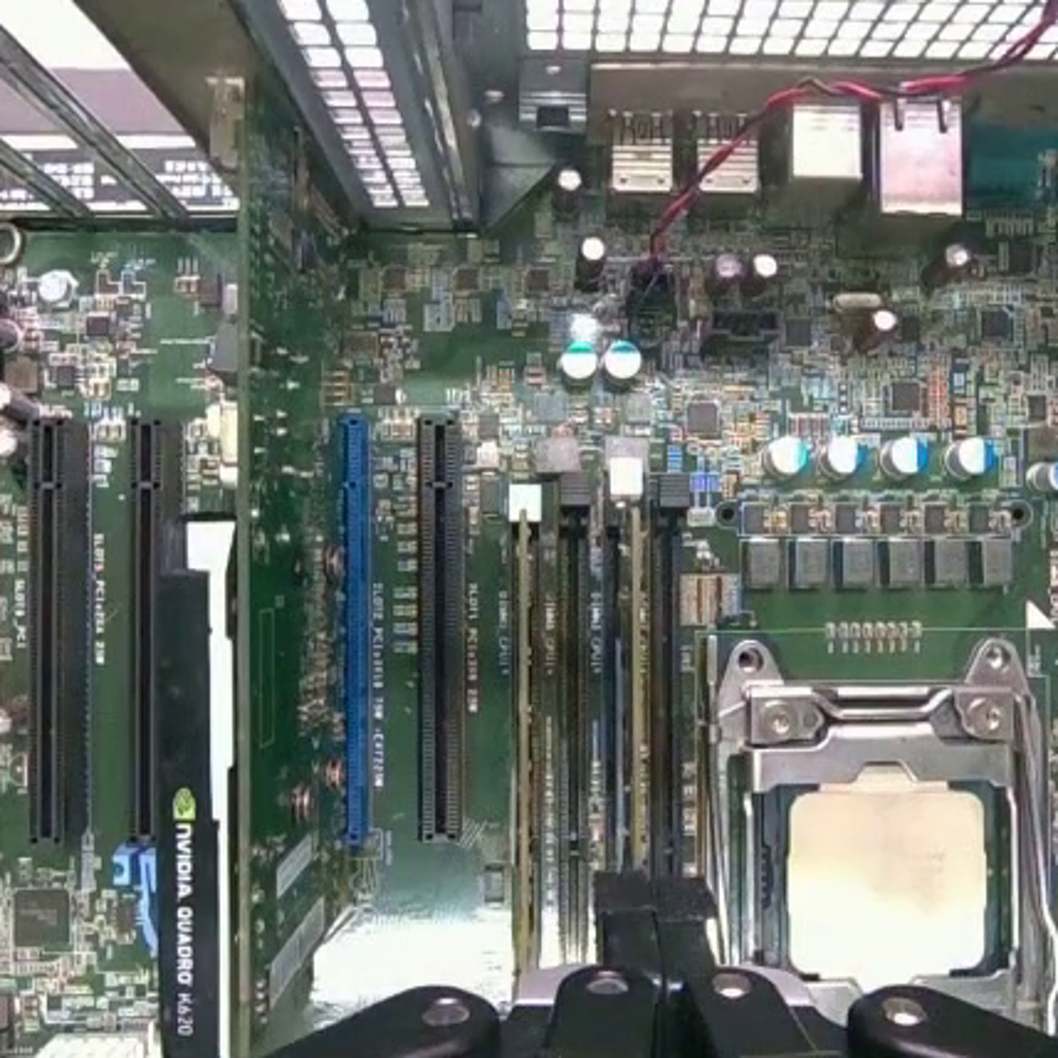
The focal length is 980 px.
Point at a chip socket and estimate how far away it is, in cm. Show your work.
Location: (888, 849)
Endpoints: (725, 833), (1049, 833)
Span in pixels = 1049 - 725 = 324 px
Real span ~ 7.1 cm
Distance from the camera = focal length * real span / span in pixels = 980 * 7.1 / 324 = 21.5 cm
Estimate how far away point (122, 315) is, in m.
0.214
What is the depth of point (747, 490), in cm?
21.8
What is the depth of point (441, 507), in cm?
21.1
